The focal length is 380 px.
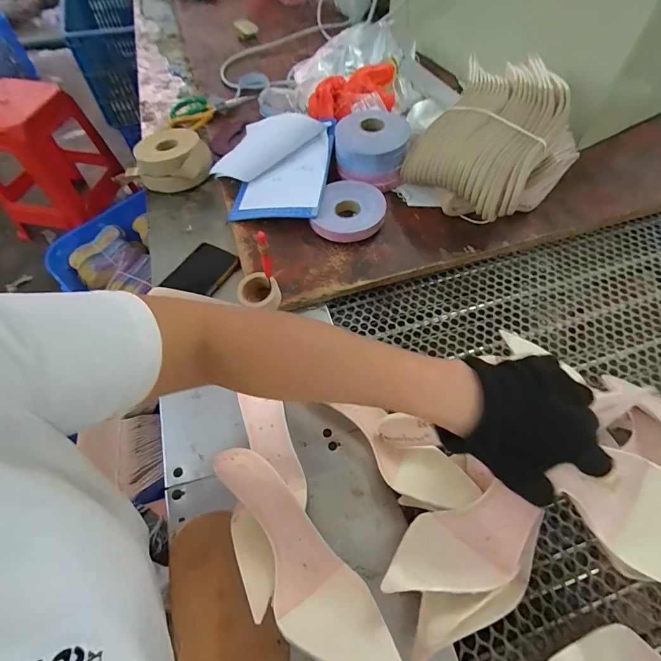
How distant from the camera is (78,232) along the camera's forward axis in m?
1.38

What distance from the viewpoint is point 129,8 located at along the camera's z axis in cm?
137.8

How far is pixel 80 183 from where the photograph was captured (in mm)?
1788

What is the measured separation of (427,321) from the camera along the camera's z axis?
54.1 centimetres

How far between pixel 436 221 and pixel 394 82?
0.32 m

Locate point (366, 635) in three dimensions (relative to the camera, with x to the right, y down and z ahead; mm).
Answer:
(25, 208, 257)

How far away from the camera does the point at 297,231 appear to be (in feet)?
1.90

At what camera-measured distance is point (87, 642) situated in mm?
175

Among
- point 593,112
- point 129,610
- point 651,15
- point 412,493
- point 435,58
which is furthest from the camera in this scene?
point 435,58

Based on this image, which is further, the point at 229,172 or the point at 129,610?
the point at 229,172

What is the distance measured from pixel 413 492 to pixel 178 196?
0.60 meters

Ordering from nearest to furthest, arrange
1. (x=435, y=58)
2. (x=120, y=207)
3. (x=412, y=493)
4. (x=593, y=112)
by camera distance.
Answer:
(x=412, y=493), (x=593, y=112), (x=435, y=58), (x=120, y=207)

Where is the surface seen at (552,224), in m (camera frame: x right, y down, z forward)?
(0.346, -0.165, 0.589)

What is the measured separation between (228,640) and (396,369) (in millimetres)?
298

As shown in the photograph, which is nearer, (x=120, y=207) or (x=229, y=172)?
(x=229, y=172)

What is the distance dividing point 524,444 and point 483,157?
415mm

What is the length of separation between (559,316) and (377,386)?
1.306 feet

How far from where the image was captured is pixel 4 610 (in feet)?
0.50

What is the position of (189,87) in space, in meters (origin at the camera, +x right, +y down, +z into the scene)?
(-0.312, -0.540, 0.837)

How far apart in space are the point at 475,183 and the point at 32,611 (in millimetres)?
579

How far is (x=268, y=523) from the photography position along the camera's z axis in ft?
1.14

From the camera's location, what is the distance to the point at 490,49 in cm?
83.4
